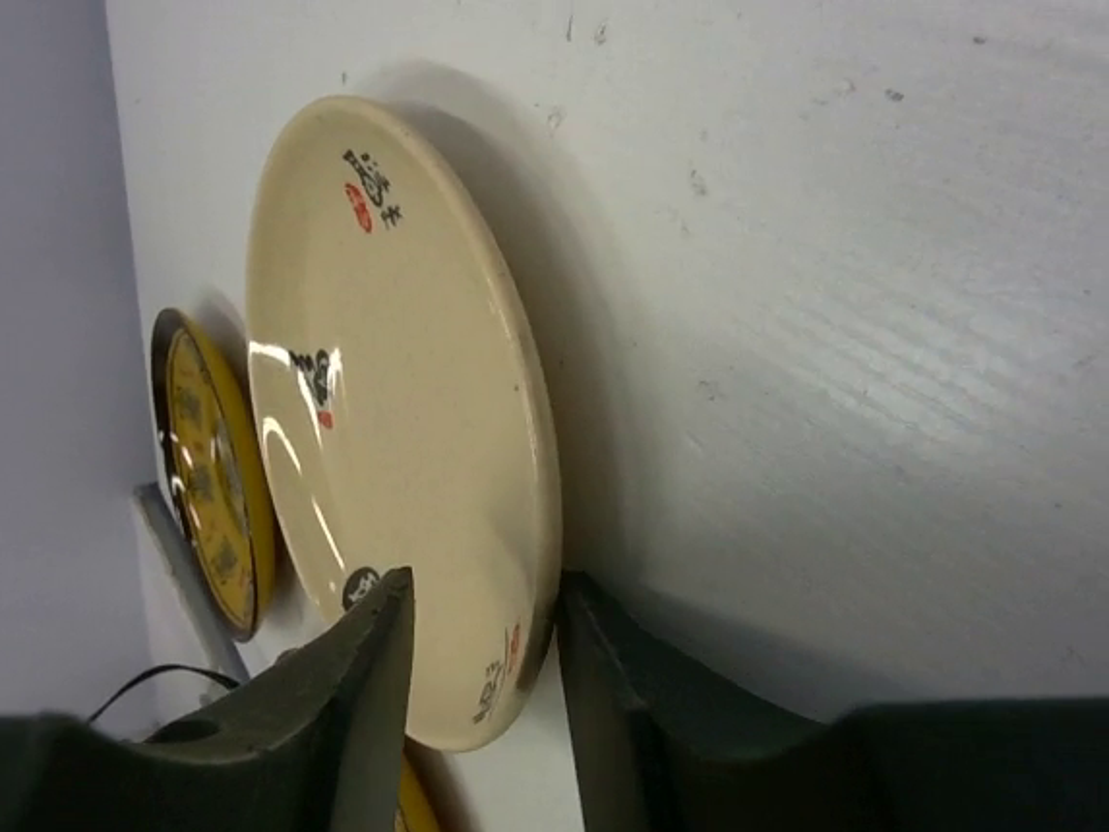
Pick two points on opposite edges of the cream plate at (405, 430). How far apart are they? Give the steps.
Real span: about 14.4 cm
Edges: (339, 98), (469, 747)
Span in pixels = sqrt((469 - 339)^2 + (747 - 98)^2) = 662 px
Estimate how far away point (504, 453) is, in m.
0.152
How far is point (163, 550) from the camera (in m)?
0.512
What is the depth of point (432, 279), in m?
0.163
